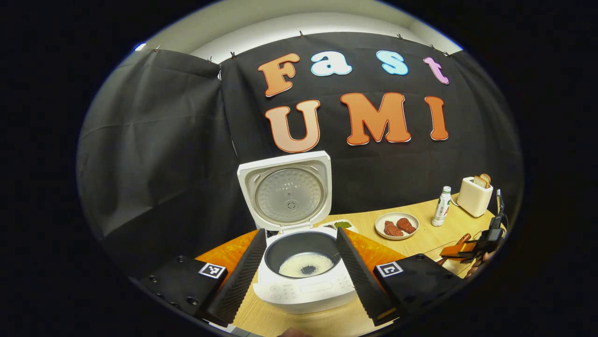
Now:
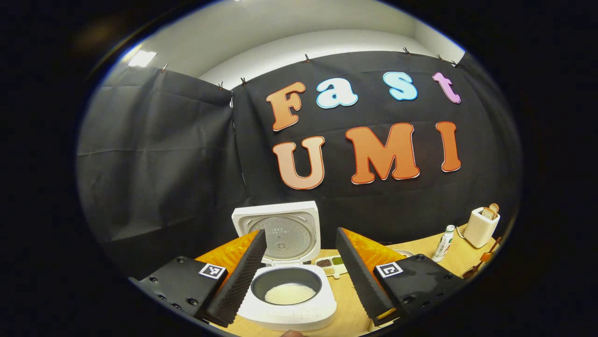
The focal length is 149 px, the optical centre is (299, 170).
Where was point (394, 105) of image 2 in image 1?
[386, 77]
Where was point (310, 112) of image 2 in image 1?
[304, 79]
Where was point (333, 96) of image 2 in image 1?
[328, 66]
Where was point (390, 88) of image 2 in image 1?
[383, 63]
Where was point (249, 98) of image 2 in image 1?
[239, 69]
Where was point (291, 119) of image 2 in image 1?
[285, 85]
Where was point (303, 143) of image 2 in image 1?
[298, 106]
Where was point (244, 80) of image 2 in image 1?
[233, 54]
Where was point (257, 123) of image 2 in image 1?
[247, 92]
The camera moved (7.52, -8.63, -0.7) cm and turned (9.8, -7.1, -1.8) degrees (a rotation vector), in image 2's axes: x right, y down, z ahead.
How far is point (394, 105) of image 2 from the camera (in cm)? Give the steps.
Same point in image 1: (386, 77)
Lens distortion: too large to triangulate
Estimated depth ~ 59.0 cm
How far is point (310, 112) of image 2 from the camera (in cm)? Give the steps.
Same point in image 1: (304, 79)
Lens distortion: too large to triangulate
Estimated depth ~ 78.8 cm
